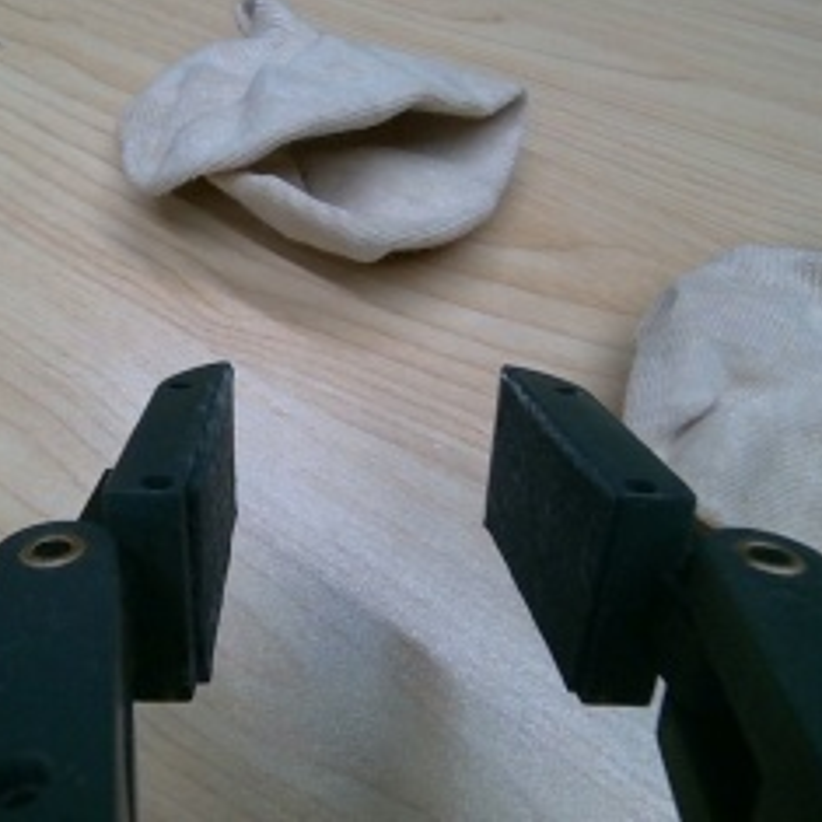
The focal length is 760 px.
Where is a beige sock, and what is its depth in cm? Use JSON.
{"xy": [334, 152], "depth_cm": 18.9}
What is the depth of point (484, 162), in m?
0.192
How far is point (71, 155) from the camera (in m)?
0.200
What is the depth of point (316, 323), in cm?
16.7
